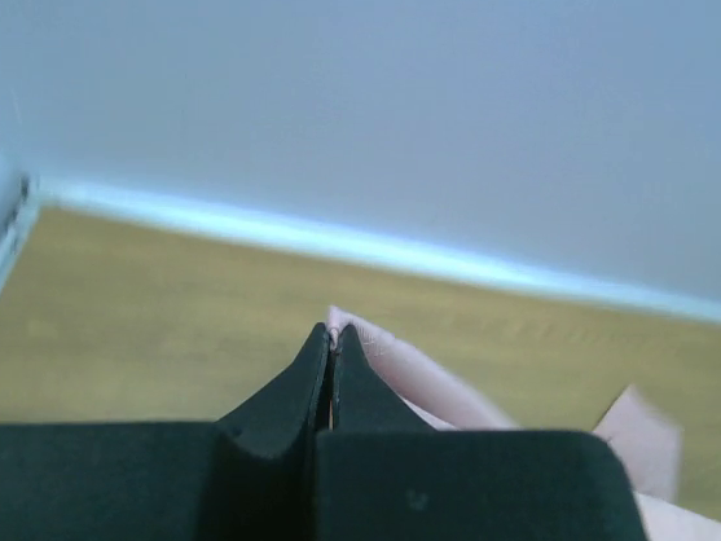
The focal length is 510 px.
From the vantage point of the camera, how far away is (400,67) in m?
0.453

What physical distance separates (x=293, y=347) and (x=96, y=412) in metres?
0.205

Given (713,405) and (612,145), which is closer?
(612,145)

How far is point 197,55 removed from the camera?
0.456 metres

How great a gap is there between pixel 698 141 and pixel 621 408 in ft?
1.060

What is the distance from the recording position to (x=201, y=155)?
571mm

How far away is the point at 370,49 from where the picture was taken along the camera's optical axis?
1.442 ft

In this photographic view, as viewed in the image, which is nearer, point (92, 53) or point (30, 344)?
point (92, 53)

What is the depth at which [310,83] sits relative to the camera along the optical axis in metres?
0.474

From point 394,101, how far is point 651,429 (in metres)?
0.501

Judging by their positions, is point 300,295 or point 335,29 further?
point 300,295

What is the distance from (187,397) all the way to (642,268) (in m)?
0.614

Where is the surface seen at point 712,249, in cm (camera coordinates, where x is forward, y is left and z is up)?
(64.9, -45.3, 2.7)

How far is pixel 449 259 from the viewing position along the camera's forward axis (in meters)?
0.680

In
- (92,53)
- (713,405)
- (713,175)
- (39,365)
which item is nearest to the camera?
(92,53)

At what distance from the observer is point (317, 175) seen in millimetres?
584

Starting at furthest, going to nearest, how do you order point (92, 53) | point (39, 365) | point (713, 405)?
point (713, 405), point (39, 365), point (92, 53)

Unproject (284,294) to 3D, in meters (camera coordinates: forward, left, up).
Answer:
(0.597, 0.090, -0.028)

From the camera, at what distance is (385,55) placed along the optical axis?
17.42 inches

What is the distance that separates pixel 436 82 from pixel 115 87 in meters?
0.313

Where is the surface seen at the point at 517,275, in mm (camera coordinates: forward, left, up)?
(693, -214, -6)

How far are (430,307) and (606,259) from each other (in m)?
0.259

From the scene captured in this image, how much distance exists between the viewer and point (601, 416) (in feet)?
2.008
